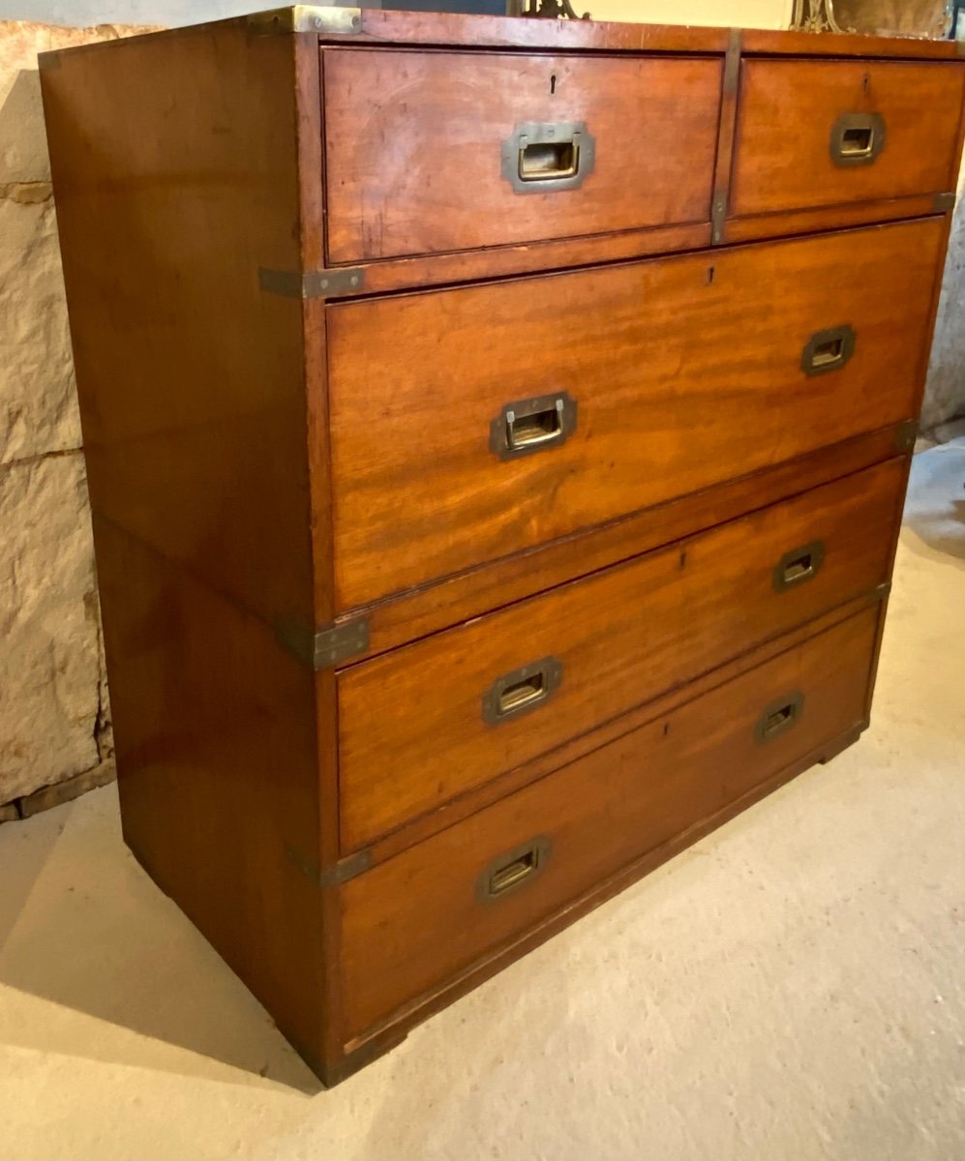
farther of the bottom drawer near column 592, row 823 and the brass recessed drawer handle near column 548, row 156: the bottom drawer
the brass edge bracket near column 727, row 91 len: 0.2 metres
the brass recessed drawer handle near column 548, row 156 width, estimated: 0.1 metres
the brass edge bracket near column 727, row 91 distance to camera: 1.7 metres
